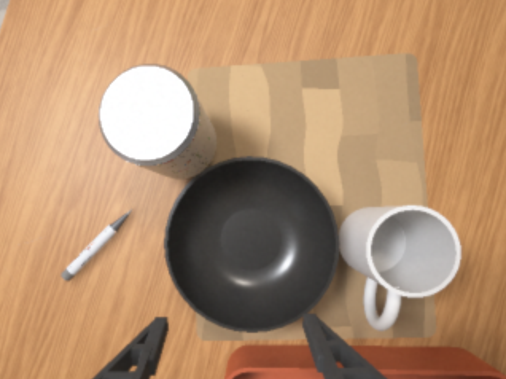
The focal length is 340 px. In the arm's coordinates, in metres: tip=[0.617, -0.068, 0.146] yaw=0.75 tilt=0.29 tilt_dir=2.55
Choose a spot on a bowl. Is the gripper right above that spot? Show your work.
Bowl: pixel (252, 244)
Where the gripper would land: (246, 263)
Error right in the image ~ 0.005 m
Error up in the image ~ 0.019 m
Image right, in the arm's axes = (cos(yaw), sin(yaw)) = (cos(0.75), sin(0.75)) = (0.732, 0.682)
Image up, in the arm's axes = (-sin(yaw), cos(yaw)) = (-0.682, 0.732)
Move = error right * image right + error up * image up = 0.005 * (0.732, 0.682) + 0.019 * (-0.682, 0.732) = (-0.009, 0.017) m
Goal = tip + move = (0.617, -0.068) + (-0.009, 0.017) = (0.608, -0.051) m
Distance to move = sqrt((-0.009)**2 + 0.017**2) = 0.019 m
Lined up (within 0.02 m)? 0.019 < 0.02, so yes
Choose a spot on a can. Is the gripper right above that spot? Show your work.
Can: pixel (156, 121)
Where the gripper would land: (246, 263)
Error right in the image ~ -0.058 m
Error up in the image ~ 0.115 m
Image right, in the arm's axes = (cos(yaw), sin(yaw)) = (cos(0.75), sin(0.75)) = (0.732, 0.682)
Image up, in the arm's axes = (-sin(yaw), cos(yaw)) = (-0.682, 0.732)
Move = error right * image right + error up * image up = -0.058 * (0.732, 0.682) + 0.115 * (-0.682, 0.732) = (-0.121, 0.045) m
Goal = tip + move = (0.617, -0.068) + (-0.121, 0.045) = (0.496, -0.023) m
Distance to move = sqrt((-0.121)**2 + 0.045**2) = 0.129 m
Lined up (within 0.02 m)? 0.129 >= 0.02, so no
